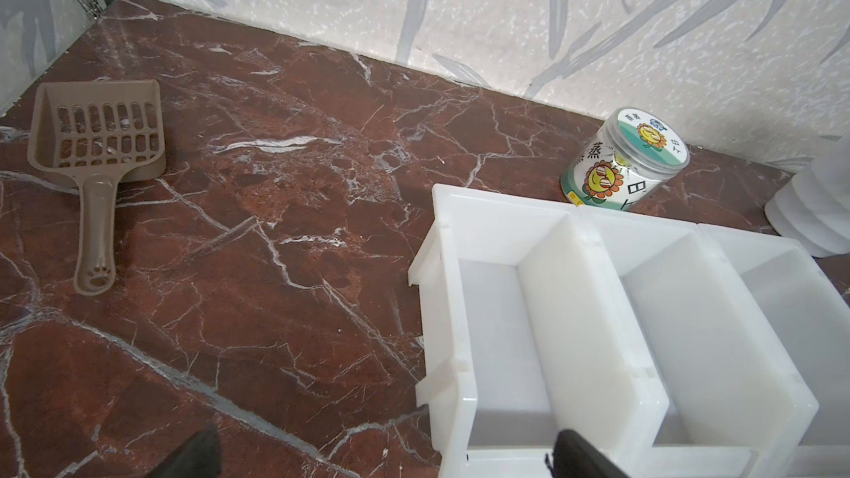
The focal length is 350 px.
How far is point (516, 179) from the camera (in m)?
0.402
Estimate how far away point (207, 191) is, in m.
0.299
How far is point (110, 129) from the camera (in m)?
0.307
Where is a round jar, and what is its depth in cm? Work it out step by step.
Position in the image: (637, 152)
Opposite edges: (593, 137), (649, 193)
Size in the image = √((649 - 593)² + (193 - 137)²) = 79 px
Actual size ≈ 7.7 cm
Depth = focal length × actual size / size in the image = 350 × 7.7 / 79 = 34.1 cm
